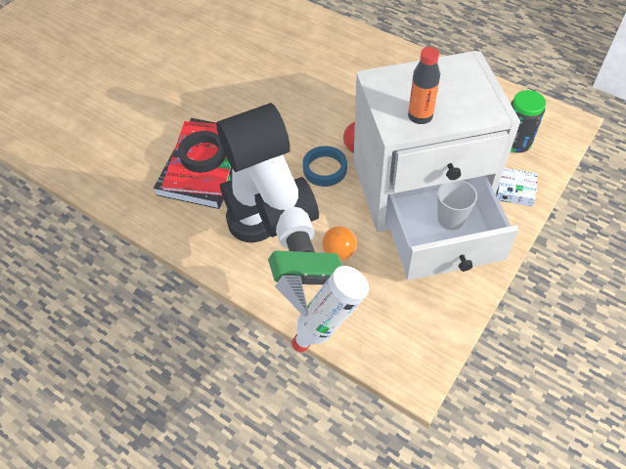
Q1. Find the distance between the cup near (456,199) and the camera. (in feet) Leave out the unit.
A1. 4.3

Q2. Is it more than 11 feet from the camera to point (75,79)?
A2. No.

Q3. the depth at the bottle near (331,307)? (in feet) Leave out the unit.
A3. 3.1

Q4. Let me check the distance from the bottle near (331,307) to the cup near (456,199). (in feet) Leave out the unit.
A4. 1.6

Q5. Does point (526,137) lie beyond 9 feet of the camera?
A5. No.

